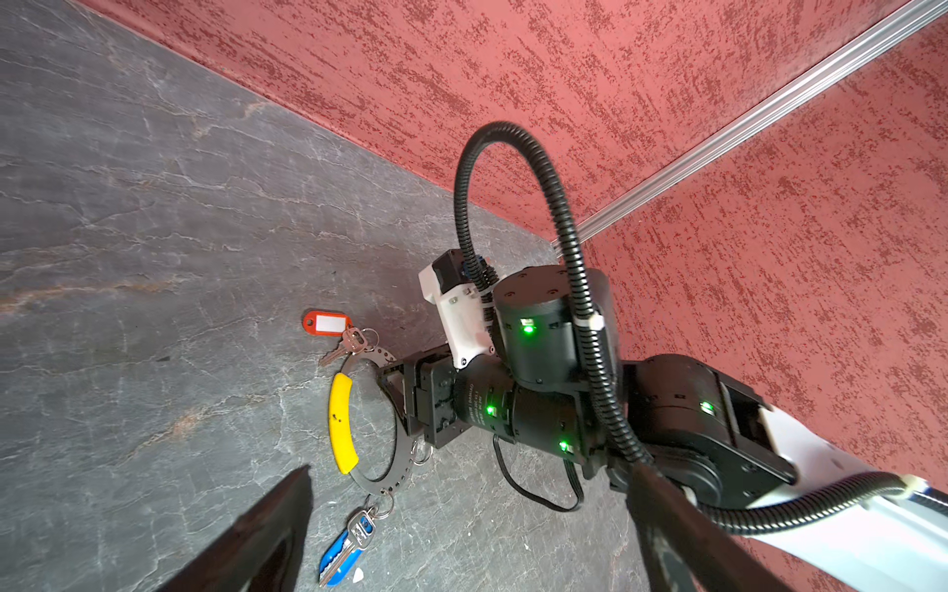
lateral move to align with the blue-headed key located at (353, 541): left: 9.3 centimeters
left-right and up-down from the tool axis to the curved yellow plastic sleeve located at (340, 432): left: 11.4 centimeters and down: 15.1 centimeters
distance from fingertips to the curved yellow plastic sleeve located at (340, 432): 24.5 centimeters
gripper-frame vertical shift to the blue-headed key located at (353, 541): down: 20.3 centimeters
